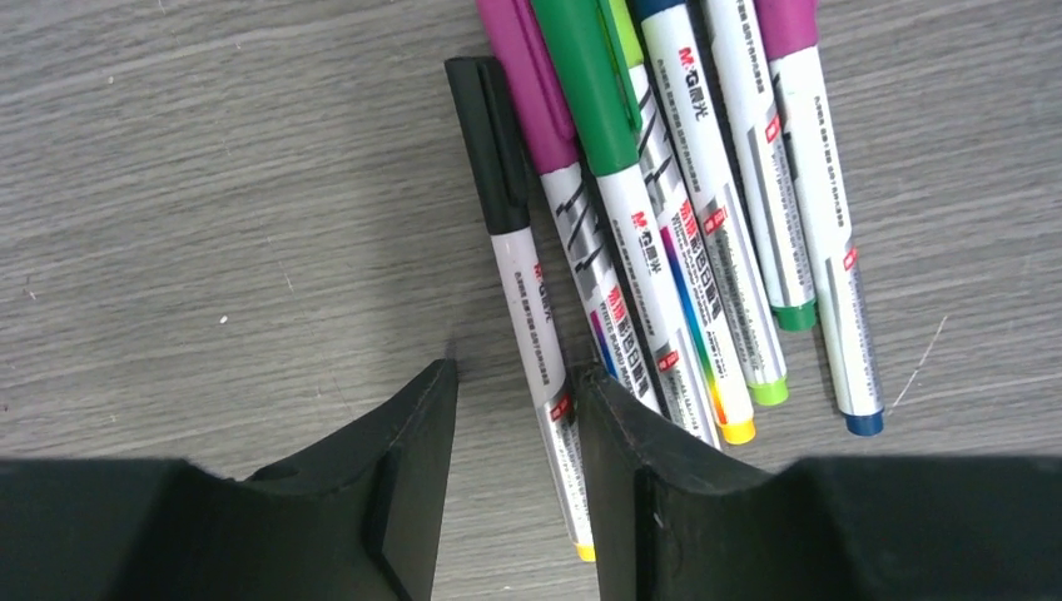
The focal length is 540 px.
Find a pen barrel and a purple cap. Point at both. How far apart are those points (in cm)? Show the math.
Pen barrel: at (572, 212), depth ≈ 12.6 cm
Purple cap: at (536, 115), depth ≈ 11.8 cm
Difference across the image ≈ 2.2 cm
Depth difference = 12.6 - 11.8 = 0.8 cm
Straight-line distance = √(difference across the image² + depth difference²) = √(2.2² + 0.8²) = 2.3 cm
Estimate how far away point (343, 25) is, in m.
0.12
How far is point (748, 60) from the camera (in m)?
0.11
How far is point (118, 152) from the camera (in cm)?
13.5
